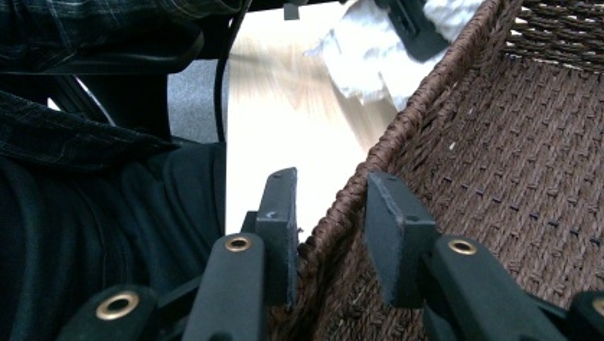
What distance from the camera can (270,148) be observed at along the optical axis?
0.899 ft

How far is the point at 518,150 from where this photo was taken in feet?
0.784

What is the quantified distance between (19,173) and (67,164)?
43 mm

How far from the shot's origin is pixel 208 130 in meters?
1.185

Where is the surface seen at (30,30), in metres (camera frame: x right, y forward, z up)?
(-0.245, 0.281, 0.127)

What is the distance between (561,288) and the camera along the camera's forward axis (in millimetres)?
184

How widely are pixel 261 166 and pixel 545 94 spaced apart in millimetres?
248

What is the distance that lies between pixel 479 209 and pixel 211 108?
1175 mm

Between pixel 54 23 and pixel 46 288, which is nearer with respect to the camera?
pixel 46 288

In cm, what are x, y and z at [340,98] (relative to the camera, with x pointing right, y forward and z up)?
(3.8, 30.8, 7.1)

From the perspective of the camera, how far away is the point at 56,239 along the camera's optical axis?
21.9cm

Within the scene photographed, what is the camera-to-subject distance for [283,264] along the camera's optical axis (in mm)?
75

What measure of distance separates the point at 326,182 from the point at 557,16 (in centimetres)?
23.2

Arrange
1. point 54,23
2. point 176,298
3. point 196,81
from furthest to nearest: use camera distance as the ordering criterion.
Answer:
1. point 196,81
2. point 54,23
3. point 176,298

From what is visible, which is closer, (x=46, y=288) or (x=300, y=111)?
(x=46, y=288)

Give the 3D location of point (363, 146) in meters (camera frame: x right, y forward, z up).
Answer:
(0.053, 0.269, 0.021)

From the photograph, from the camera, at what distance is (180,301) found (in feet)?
0.204

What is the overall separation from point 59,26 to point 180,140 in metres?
0.836

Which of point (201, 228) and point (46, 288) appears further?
point (201, 228)

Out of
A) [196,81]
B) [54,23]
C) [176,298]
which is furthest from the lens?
[196,81]

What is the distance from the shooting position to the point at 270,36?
0.384 metres

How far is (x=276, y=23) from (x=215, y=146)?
0.579 ft

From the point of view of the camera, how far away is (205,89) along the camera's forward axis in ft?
4.356
